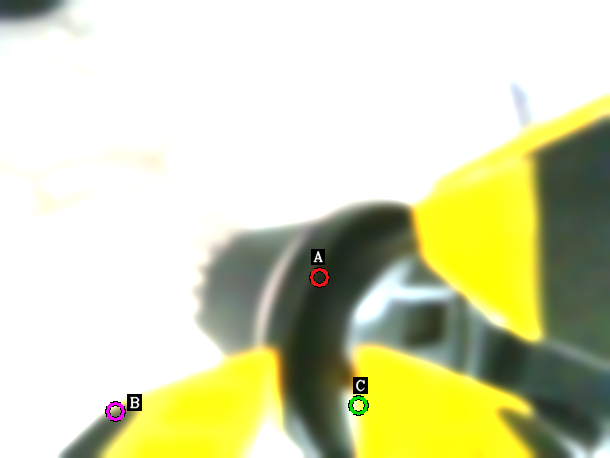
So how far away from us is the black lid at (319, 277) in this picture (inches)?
around 4.0 in
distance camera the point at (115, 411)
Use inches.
around 2.4 in
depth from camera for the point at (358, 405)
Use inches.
around 3.0 in
